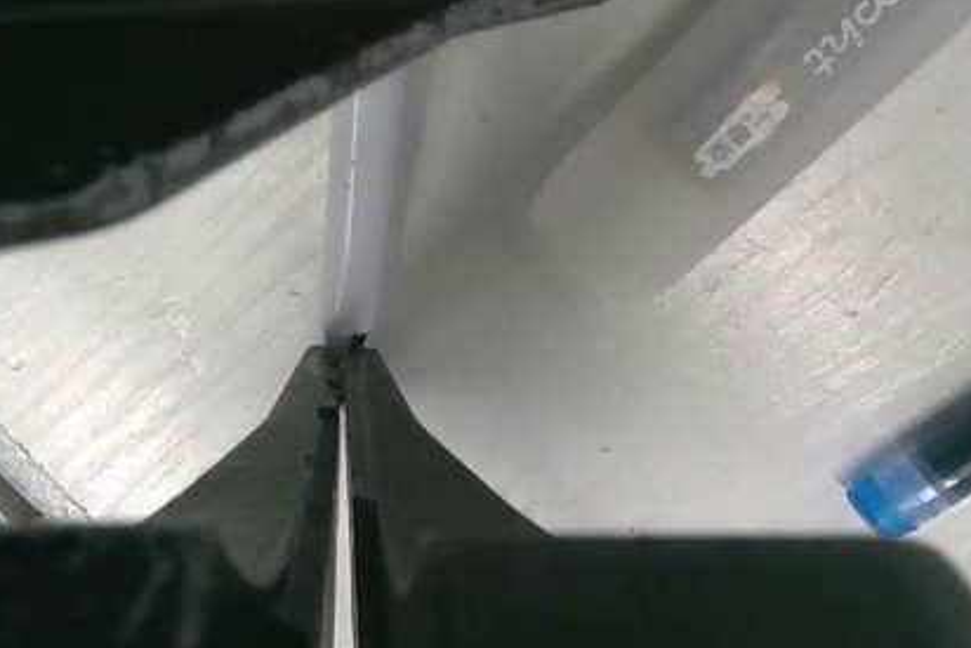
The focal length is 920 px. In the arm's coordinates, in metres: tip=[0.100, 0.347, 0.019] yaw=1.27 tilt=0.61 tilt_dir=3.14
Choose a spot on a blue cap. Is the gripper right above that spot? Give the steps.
Blue cap: at (894, 491)
Spot straight below the gripper: (350, 361)
Offset right in the image ~ 0.084 m
Offset up in the image ~ -0.011 m
Image right, in the arm's axes = (cos(yaw), sin(yaw)) = (cos(1.27), sin(1.27)) = (0.296, 0.955)
Image up, in the arm's axes = (-sin(yaw), cos(yaw)) = (-0.955, 0.296)
Move = offset right * image right + offset up * image up = 0.084 * (0.296, 0.955) + (-0.011) * (-0.955, 0.296) = (0.035, 0.077) m
New position = tip + move = (0.100, 0.347) + (0.035, 0.077) = (0.135, 0.424) m
Distance to move = sqrt(0.035**2 + 0.077**2) = 0.085 m
Lined up (within 0.02 m)? 0.085 >= 0.02, so no
